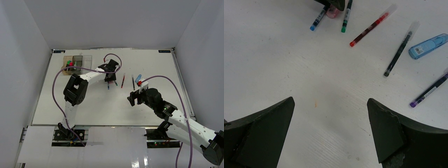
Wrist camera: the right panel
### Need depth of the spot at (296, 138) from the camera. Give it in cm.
Estimated at 27.1 centimeters.

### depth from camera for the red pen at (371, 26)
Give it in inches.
Its depth is about 11.9 inches.

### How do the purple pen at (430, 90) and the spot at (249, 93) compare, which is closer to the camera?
the purple pen at (430, 90)

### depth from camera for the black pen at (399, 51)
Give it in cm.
Around 28.2 centimeters.

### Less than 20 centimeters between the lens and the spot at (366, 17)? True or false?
False

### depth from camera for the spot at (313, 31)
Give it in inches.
The depth is 12.7 inches.

